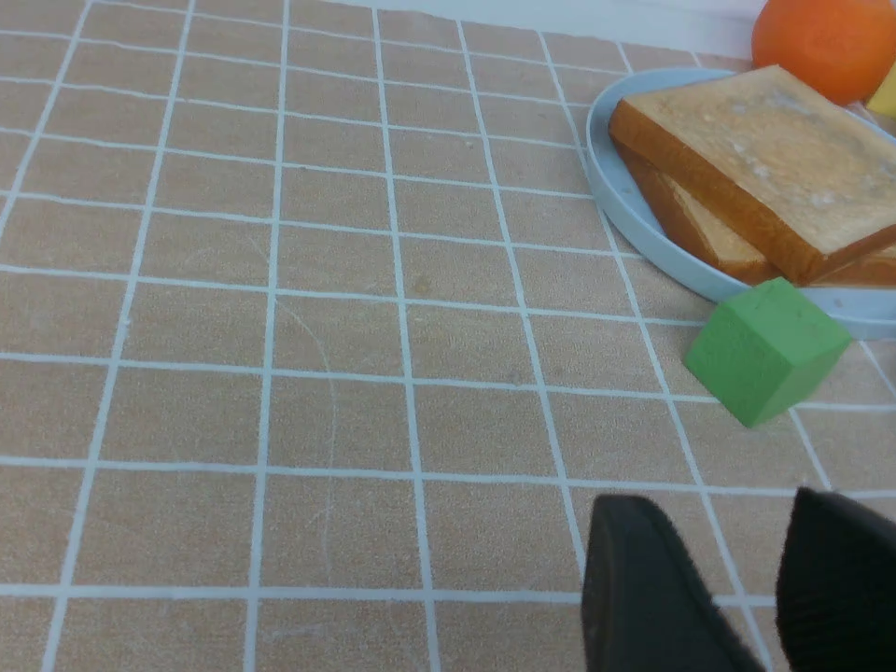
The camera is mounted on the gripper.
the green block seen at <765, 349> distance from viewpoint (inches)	11
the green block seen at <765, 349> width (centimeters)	5
